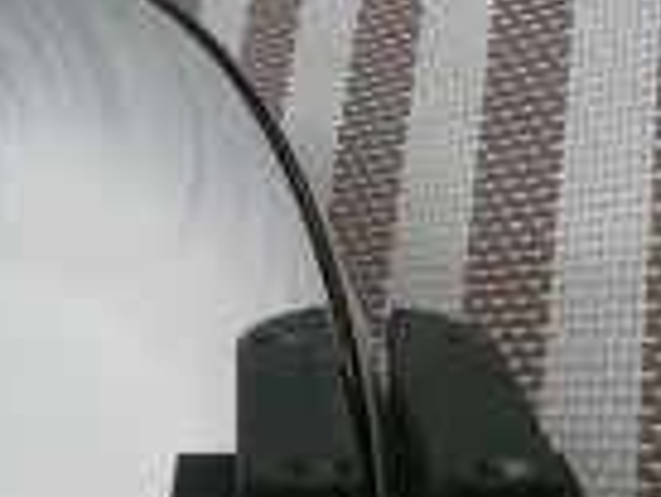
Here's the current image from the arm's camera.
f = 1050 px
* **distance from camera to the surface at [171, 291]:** 0.145 meters
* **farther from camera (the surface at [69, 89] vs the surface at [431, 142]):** the surface at [69, 89]
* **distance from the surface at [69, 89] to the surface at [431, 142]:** 0.059 meters
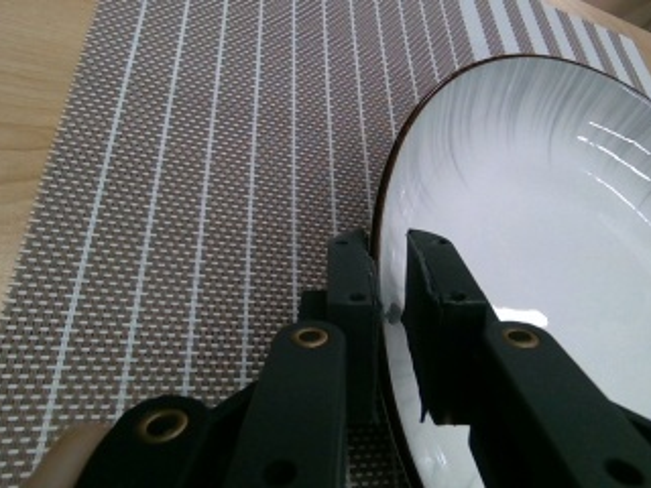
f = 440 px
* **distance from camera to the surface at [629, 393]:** 0.138 meters
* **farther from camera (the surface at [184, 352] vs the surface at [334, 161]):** the surface at [334, 161]
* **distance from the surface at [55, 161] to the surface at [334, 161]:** 0.078 meters
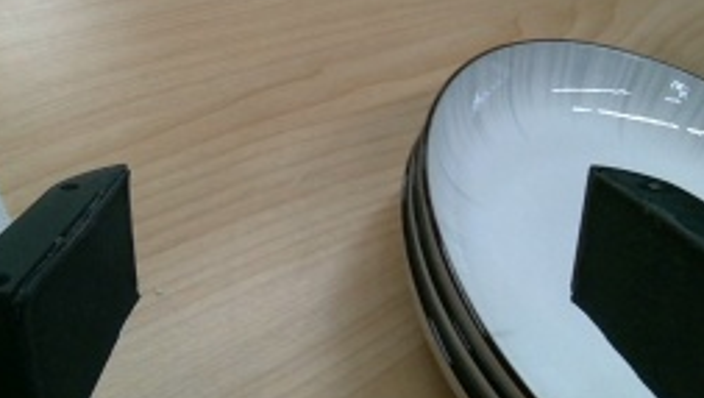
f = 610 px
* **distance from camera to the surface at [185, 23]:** 0.256 meters
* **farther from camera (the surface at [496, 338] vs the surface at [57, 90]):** the surface at [57, 90]
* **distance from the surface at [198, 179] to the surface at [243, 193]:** 0.016 meters
